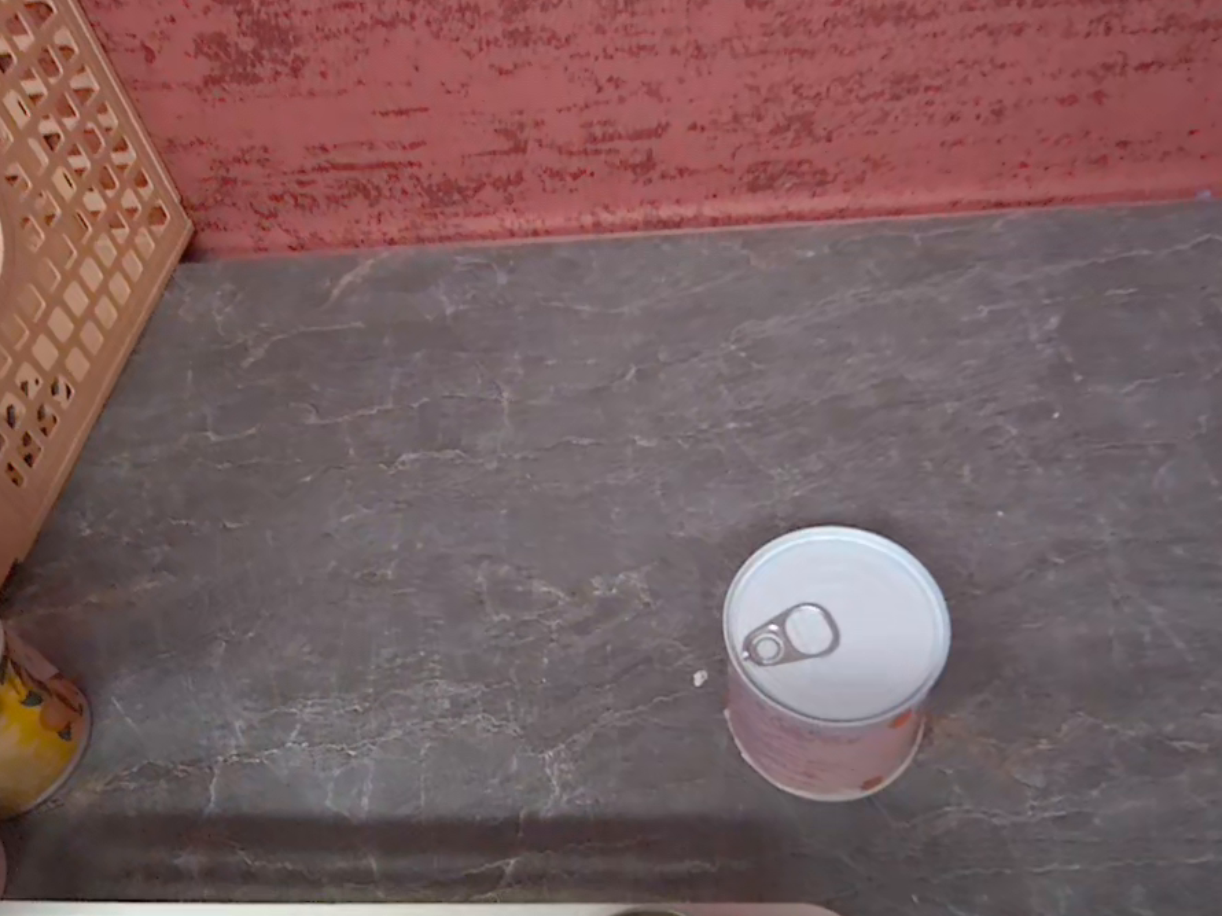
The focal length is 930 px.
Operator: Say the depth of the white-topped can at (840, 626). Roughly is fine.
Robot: Maybe 32 centimeters.
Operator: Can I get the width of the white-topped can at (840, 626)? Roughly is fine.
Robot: About 7 centimeters across.
